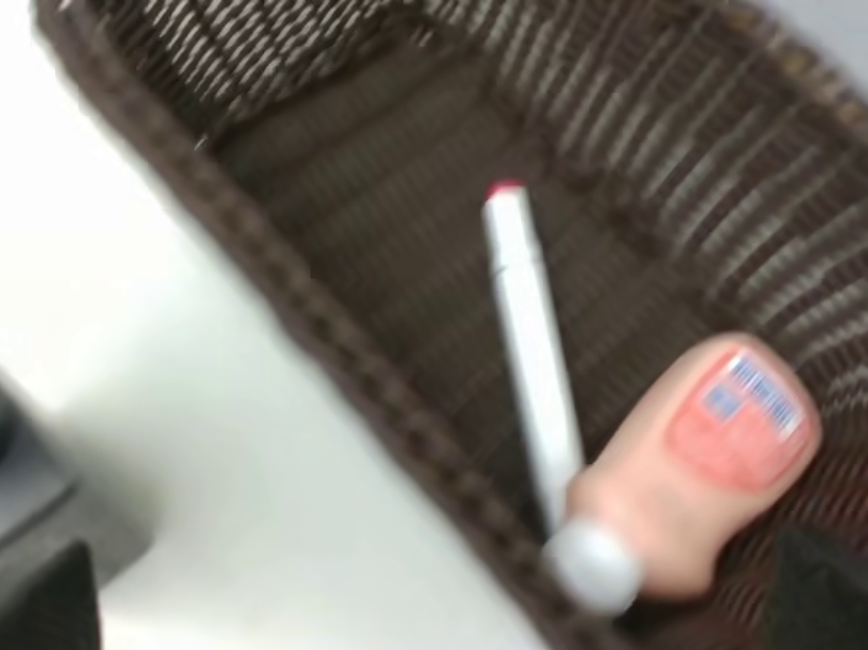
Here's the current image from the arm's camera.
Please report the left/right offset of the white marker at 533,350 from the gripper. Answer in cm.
4.6 cm right.
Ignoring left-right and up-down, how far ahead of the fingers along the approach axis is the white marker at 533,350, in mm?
About 212 mm.
